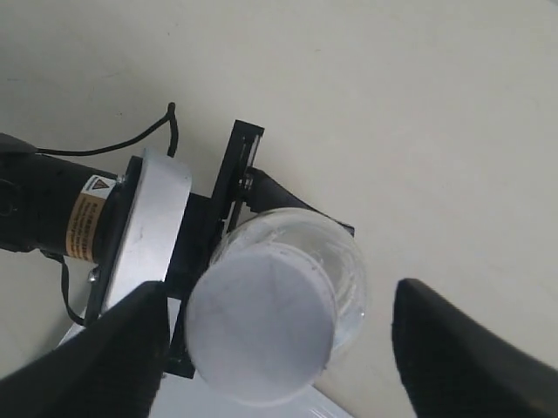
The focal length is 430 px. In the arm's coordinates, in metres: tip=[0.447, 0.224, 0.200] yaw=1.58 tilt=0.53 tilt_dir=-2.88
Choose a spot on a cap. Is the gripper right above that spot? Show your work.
Cap: pixel (261, 324)
Spot straight below the gripper: (283, 312)
Error right in the image ≈ -0.004 m
Error up in the image ≈ -0.001 m
Image right, in the arm's axes = (cos(yaw), sin(yaw)) = (cos(1.58), sin(1.58)) = (-0.009, 1.000)
Image up, in the arm's axes = (-sin(yaw), cos(yaw)) = (-1.000, -0.009)
Move = error right × image right + error up × image up = -0.004 × (-0.009, 1.000) + (-0.001) × (-1.000, -0.009) = (0.001, -0.004) m
New position = tip + move = (0.447, 0.224) + (0.001, -0.004) = (0.448, 0.220) m
Length of the move = √(0.001² + (-0.004)²) = 0.004 m
Lined up (within 0.02 m)? 0.004 < 0.02, so yes
